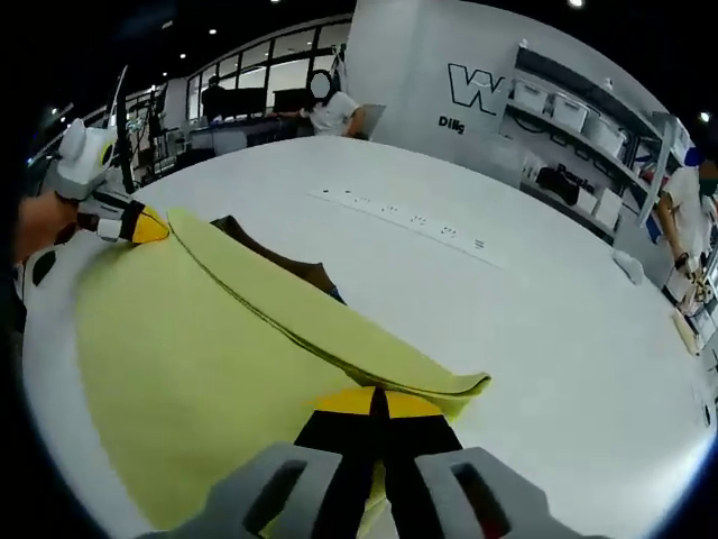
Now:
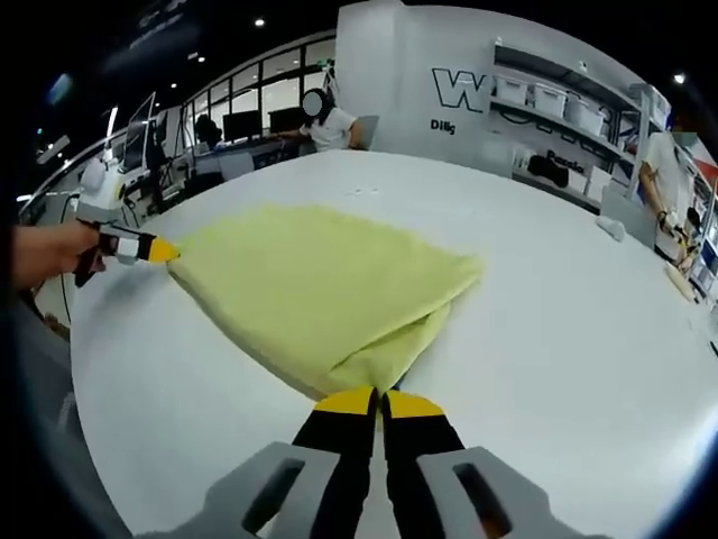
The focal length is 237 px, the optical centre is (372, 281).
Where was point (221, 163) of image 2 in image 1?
[215, 139]
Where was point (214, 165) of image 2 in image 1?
[208, 141]
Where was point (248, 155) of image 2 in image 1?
[242, 133]
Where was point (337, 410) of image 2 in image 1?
on the gripper
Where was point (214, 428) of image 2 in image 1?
out of view
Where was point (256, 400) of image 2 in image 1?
out of view
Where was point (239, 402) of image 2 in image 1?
out of view
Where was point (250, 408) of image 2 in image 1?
out of view
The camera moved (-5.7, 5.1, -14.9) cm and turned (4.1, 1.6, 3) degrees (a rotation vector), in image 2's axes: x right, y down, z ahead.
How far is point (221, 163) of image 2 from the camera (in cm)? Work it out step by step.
Match in image 1: (215, 139)
Lens distortion: too large to triangulate
Depth ≈ 178.6 cm
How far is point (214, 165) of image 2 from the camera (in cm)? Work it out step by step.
Match in image 1: (208, 141)
Lens distortion: too large to triangulate
Depth ≈ 182.8 cm
